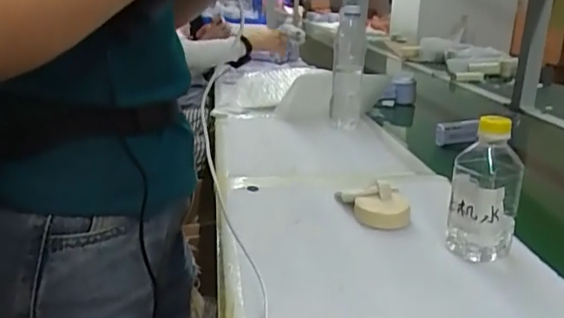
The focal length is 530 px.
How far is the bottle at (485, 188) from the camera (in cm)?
54.4
